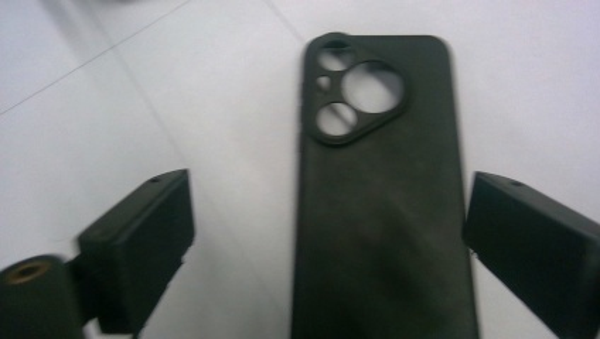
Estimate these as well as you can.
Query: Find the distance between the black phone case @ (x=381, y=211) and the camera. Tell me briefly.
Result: Around 13.8 centimeters.
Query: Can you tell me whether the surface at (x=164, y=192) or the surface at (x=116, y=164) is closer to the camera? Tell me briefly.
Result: The surface at (x=164, y=192) is closer.
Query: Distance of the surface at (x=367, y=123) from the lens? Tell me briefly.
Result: Its depth is about 14.8 centimeters.
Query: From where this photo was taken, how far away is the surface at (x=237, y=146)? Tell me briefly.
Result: 16.2 centimeters.
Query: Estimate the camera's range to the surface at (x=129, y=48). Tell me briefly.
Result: 18.3 centimeters or so.
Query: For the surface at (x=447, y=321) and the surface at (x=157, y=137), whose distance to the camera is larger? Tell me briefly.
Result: The surface at (x=157, y=137) is deeper.
